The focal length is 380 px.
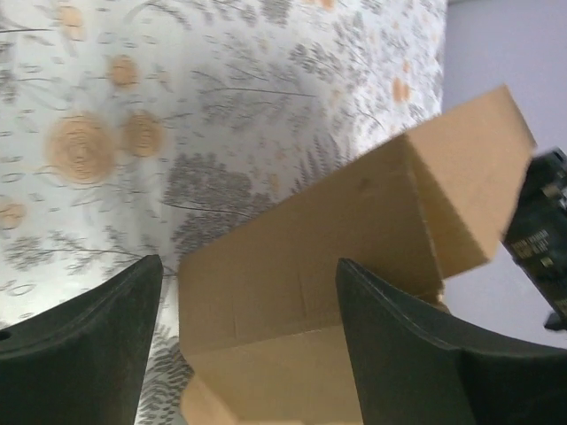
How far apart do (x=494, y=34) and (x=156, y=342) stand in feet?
2.795

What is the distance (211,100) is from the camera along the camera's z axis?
284 millimetres

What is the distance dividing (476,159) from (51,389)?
0.192 meters

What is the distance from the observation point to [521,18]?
75.6 centimetres

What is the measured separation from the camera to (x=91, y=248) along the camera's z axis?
0.214 m

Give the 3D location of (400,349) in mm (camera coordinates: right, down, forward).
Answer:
(26, 31, 88)

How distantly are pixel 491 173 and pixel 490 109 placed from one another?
0.082m

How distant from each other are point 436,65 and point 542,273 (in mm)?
525

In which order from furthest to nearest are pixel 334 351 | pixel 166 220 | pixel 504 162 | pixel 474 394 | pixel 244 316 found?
pixel 166 220, pixel 504 162, pixel 244 316, pixel 334 351, pixel 474 394

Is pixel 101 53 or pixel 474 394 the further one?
pixel 101 53

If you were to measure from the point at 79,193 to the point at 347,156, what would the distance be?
1.087ft

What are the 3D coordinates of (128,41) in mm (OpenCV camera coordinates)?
(-95, -105, 226)

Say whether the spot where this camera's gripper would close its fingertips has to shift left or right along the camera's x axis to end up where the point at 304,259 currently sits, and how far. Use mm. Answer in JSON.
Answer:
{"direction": "right", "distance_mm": 22}

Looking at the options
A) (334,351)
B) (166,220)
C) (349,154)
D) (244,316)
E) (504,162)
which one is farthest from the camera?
(349,154)

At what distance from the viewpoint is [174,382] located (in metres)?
0.270

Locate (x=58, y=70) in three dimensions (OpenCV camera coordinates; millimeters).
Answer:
(-120, -76, 194)

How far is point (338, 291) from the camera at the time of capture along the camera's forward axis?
0.149m

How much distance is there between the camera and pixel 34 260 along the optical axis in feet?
0.621

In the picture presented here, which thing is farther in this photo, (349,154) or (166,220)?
(349,154)

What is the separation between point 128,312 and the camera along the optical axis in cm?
10.7

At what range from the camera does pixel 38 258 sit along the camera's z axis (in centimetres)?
19.0

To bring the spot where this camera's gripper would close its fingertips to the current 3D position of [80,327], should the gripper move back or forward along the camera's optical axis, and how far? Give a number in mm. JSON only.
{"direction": "back", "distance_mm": 70}

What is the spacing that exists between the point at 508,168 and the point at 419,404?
186 mm

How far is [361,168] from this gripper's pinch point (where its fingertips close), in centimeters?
6.2

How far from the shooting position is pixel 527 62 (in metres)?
0.754

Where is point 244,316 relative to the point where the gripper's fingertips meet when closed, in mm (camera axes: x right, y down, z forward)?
(-8, 35, 53)

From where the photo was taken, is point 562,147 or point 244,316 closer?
point 244,316
